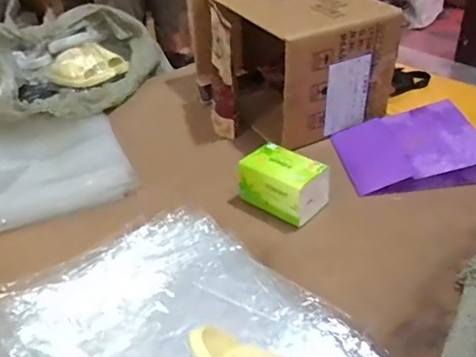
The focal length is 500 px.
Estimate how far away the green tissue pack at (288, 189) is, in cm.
84.7
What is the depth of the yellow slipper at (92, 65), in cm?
123.1
